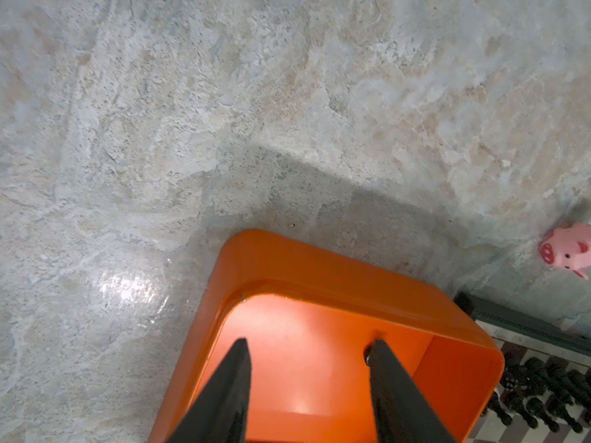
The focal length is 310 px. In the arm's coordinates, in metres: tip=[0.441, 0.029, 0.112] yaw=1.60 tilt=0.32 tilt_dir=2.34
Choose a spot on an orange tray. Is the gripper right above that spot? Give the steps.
Orange tray: pixel (322, 288)
Going straight down, the gripper lands at: (266, 222)
Error right in the image ≈ 0.022 m
Error up in the image ≈ -0.017 m
Image right, in the arm's axes = (cos(yaw), sin(yaw)) = (cos(1.60), sin(1.60)) = (-0.029, 1.000)
Image up, in the arm's axes = (-sin(yaw), cos(yaw)) = (-1.000, -0.029)
Move = error right × image right + error up × image up = 0.022 × (-0.029, 1.000) + (-0.017) × (-1.000, -0.029) = (0.016, 0.022) m
Target = tip + move = (0.441, 0.029) + (0.016, 0.022) = (0.457, 0.051) m
Length of the move = √(0.016² + 0.022²) = 0.027 m
Lined up (within 0.02 m)? 0.027 ≥ 0.02, so no
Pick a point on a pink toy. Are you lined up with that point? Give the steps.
Pink toy: pixel (574, 247)
Going straight down, the gripper lands at: (266, 222)
Error right in the image ≈ 0.234 m
Error up in the image ≈ -0.035 m
Image right, in the arm's axes = (cos(yaw), sin(yaw)) = (cos(1.60), sin(1.60)) = (-0.029, 1.000)
Image up, in the arm's axes = (-sin(yaw), cos(yaw)) = (-1.000, -0.029)
Move = error right × image right + error up × image up = 0.234 × (-0.029, 1.000) + (-0.035) × (-1.000, -0.029) = (0.028, 0.235) m
Target = tip + move = (0.441, 0.029) + (0.028, 0.235) = (0.469, 0.264) m
Length of the move = √(0.028² + 0.235²) = 0.237 m
Lined up (within 0.02 m)? 0.237 ≥ 0.02, so no
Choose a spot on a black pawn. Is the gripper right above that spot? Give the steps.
Black pawn: pixel (540, 410)
Going straight down, the gripper lands at: (266, 222)
Error right in the image ≈ 0.238 m
Error up in the image ≈ -0.186 m
Image right, in the arm's axes = (cos(yaw), sin(yaw)) = (cos(1.60), sin(1.60)) = (-0.029, 1.000)
Image up, in the arm's axes = (-sin(yaw), cos(yaw)) = (-1.000, -0.029)
Move = error right × image right + error up × image up = 0.238 × (-0.029, 1.000) + (-0.186) × (-1.000, -0.029) = (0.179, 0.243) m
Target = tip + move = (0.441, 0.029) + (0.179, 0.243) = (0.620, 0.272) m
Length of the move = √(0.179² + 0.243²) = 0.302 m
Lined up (within 0.02 m)? 0.302 ≥ 0.02, so no
